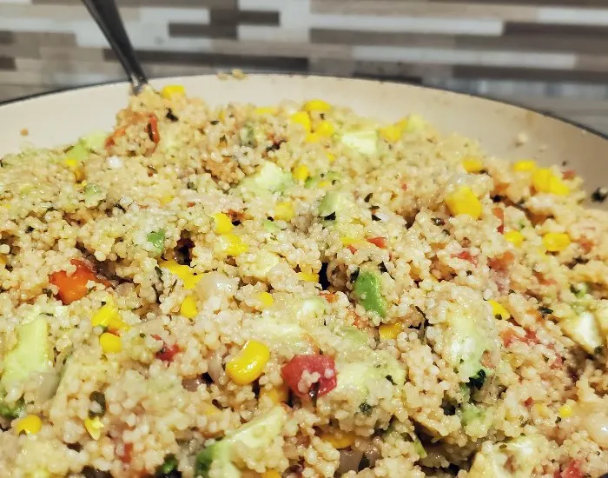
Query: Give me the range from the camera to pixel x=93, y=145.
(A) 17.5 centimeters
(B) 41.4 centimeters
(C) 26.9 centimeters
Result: (C)
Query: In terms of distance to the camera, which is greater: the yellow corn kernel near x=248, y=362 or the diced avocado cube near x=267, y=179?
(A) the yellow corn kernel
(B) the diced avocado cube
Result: (B)
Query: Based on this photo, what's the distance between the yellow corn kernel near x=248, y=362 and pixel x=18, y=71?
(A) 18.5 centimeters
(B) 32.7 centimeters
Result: (A)
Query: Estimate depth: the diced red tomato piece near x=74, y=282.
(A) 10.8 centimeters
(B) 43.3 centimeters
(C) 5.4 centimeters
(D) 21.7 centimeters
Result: (D)
